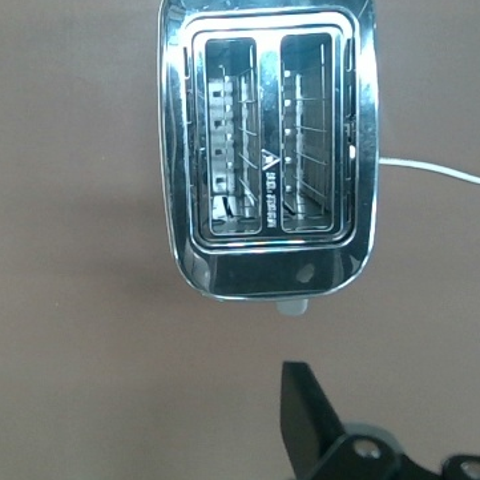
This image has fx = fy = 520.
Operator: Fingertips to the toaster at <271, 184>, what's the distance (centimetres)? Return JSON.
Robot: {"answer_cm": 22.9}
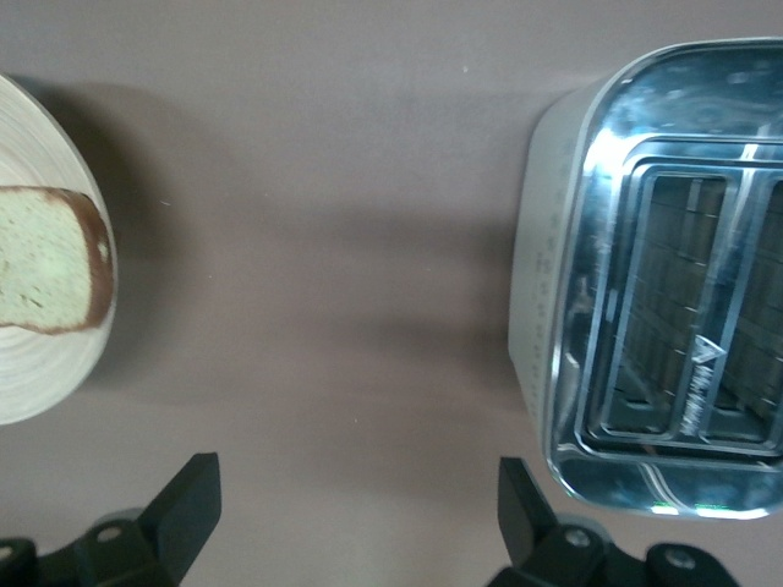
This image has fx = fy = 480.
Operator: Fingertips to the large round light-tan wooden plate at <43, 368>, what's the distance (centimetres)? Return JSON.
Robot: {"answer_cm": 43.8}
